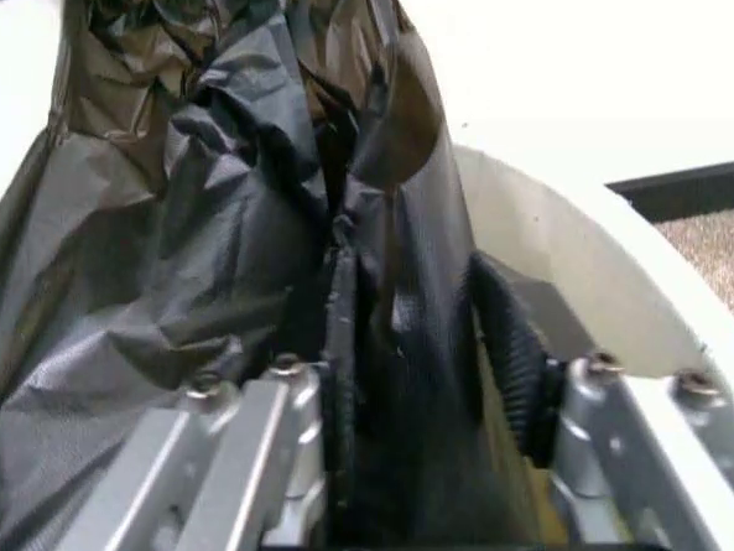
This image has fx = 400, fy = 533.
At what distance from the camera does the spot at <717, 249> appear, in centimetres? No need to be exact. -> About 44 cm.
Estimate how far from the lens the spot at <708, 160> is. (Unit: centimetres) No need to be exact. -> Around 42 cm.
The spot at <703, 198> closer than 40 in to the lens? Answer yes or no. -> Yes
